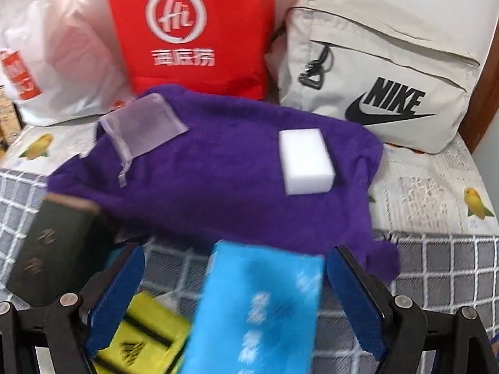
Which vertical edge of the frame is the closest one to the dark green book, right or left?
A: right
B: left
B
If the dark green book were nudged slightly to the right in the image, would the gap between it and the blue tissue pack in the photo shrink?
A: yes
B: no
A
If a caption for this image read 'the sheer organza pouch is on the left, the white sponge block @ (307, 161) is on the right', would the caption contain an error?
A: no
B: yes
A
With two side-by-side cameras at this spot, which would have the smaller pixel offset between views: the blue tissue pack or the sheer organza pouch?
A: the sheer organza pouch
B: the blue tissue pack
A
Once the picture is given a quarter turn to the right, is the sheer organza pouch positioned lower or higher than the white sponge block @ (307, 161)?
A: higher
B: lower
A
